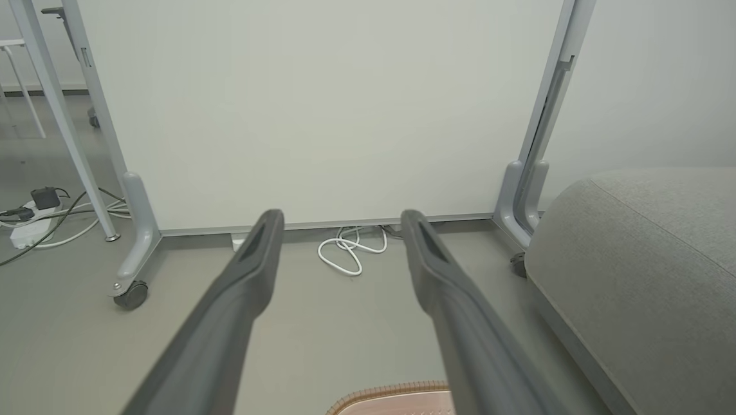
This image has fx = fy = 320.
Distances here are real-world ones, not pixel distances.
Q1. From the spot at pixel 74,134, how far is the spot at pixel 38,62? A rough figure will do. Don't use digits.
A1. Nineteen centimetres

Q2. Depth to the spot at pixel 487,154, please. A rough figure will do. Don't use digits.
A2. Eighty-two centimetres

Q3. How far back from the lens is the spot at pixel 1,225? A rough figure will do. Don't use digits.
A3. Eighty-six centimetres

Q4. What's the z-distance of the spot at pixel 132,78 from the camera? A rough figure will do. Don't use digits.
A4. Fifty-nine centimetres

Q5. closer to camera: the spot at pixel 635,202 or the spot at pixel 370,356?
A5. The spot at pixel 635,202

Q6. Distance from the spot at pixel 132,78 to the spot at pixel 635,202? A rough figure will do. Don't use digits.
A6. Ninety-one centimetres

Q7. What's the depth of the spot at pixel 38,62 in this frame? A rough figure will do. Don't use digits.
A7. Sixty-one centimetres

